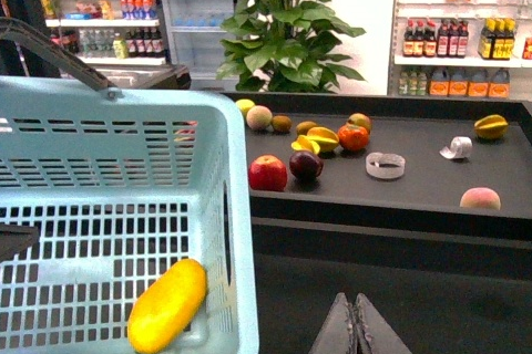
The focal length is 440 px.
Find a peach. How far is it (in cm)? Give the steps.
Pixel: (480, 199)
Edge pixels: (461, 197), (500, 199)
Size in pixels = √((500 - 461)² + (199 - 197)²) = 39 px
True size ≈ 7.8 cm
Depth = focal length × true size / size in pixels = 440 × 7.8 / 39 = 88.0 cm
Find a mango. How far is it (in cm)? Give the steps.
Pixel: (167, 305)
Edge pixels: (131, 343), (205, 270)
Size in pixels = √((205 - 131)² + (343 - 270)²) = 104 px
True size ≈ 11.7 cm
Depth = focal length × true size / size in pixels = 440 × 11.7 / 104 = 49.5 cm
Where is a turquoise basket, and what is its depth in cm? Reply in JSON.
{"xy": [94, 212], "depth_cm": 59.0}
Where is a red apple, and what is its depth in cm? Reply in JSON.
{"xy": [267, 172], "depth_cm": 99.8}
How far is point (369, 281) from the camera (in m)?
0.766
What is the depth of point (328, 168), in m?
1.120
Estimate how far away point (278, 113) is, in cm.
149.9
